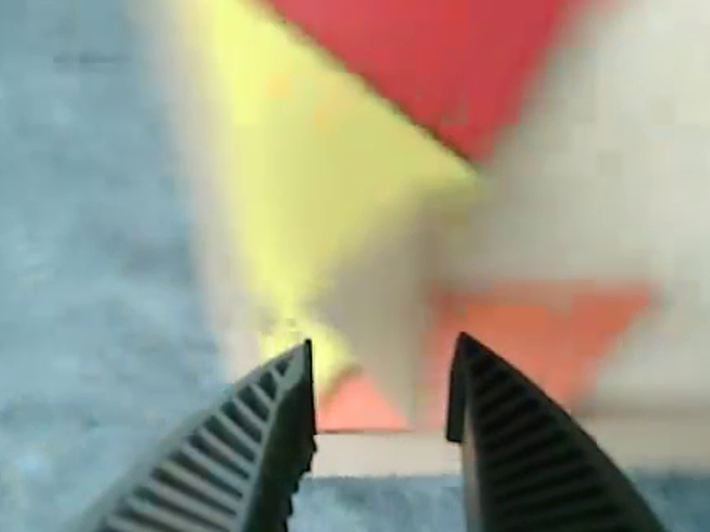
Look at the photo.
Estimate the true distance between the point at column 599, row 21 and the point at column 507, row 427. 3.1 inches.
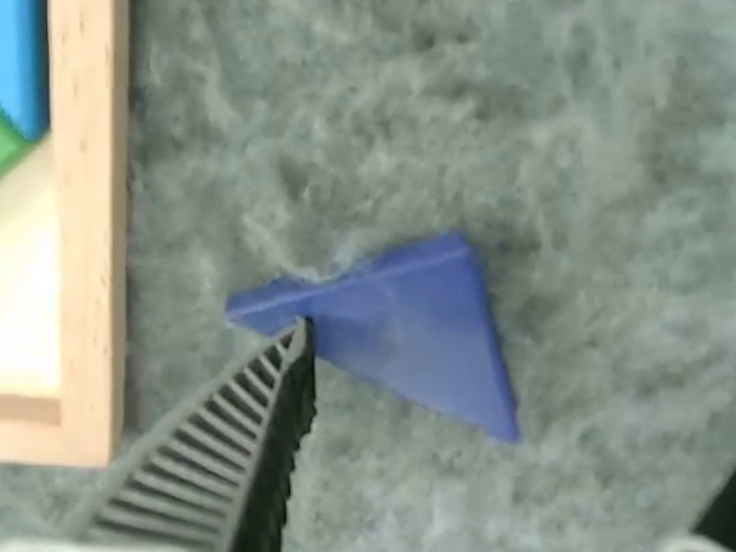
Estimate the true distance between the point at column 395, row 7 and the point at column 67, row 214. 2.5 inches.
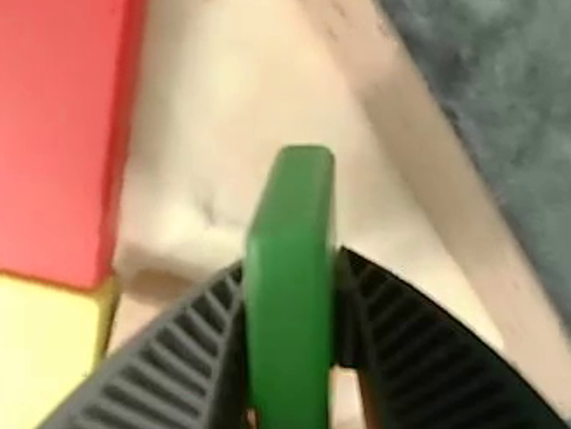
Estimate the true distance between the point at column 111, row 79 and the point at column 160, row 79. 0.3 inches.
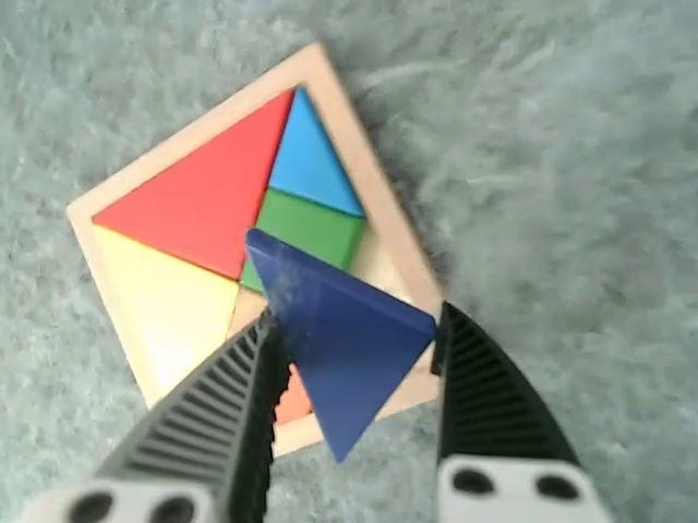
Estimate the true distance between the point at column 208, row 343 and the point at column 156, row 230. 1.8 inches.
